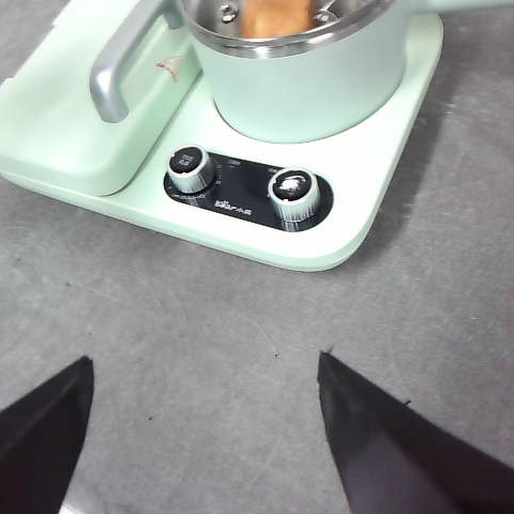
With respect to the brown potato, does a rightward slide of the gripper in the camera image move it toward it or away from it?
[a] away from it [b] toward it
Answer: b
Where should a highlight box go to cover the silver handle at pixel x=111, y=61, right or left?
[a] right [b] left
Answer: b
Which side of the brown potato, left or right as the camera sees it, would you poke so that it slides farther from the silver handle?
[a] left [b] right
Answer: a
